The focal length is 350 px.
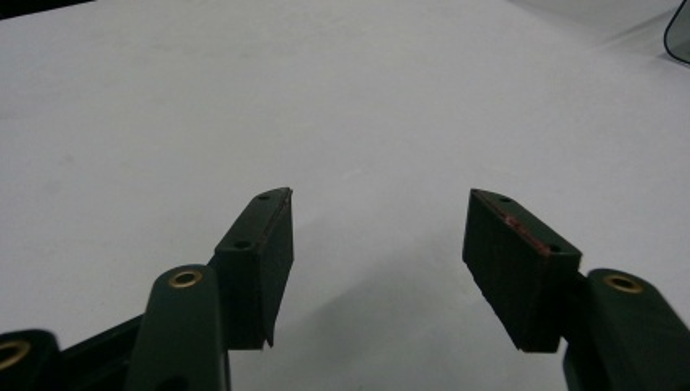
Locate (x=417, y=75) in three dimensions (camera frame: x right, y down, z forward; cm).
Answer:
(4.4, -7.2, 21.3)

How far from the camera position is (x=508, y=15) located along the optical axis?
26.1 cm

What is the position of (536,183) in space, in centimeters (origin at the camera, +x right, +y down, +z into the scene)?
(8.3, -0.5, 15.4)

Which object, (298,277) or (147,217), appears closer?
(298,277)

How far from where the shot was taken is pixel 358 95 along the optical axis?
0.664 feet

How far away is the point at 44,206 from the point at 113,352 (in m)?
0.137

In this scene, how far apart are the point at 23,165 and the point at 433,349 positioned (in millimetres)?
212

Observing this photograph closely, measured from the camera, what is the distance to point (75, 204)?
159 mm

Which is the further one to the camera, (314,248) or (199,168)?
(199,168)

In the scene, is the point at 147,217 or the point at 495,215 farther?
the point at 147,217

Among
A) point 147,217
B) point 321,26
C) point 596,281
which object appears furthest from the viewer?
point 321,26

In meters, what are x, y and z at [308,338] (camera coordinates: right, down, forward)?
(-0.012, 0.046, 0.115)

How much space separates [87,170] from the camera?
17.2 centimetres

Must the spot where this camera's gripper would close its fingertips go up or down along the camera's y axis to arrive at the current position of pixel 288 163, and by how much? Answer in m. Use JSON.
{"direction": "up", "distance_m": 0.023}

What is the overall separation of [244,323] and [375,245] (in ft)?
0.237

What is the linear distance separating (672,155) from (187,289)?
206mm

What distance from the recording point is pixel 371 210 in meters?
0.147

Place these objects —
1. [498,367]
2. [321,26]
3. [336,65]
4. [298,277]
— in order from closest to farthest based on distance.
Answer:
[498,367] → [298,277] → [336,65] → [321,26]

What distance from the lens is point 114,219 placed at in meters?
0.152

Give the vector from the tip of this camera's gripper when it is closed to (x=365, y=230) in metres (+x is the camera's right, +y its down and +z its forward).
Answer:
(-0.002, 0.006, 0.028)

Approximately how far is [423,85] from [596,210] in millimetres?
110

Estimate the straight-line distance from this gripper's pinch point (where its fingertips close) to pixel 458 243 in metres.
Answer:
0.042

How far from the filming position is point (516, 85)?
0.202 meters

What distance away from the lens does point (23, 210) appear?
0.158m

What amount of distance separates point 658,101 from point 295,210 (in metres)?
0.200

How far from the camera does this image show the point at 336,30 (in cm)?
25.7

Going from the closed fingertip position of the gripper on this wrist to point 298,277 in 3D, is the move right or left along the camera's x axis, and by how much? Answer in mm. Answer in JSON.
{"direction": "left", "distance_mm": 27}
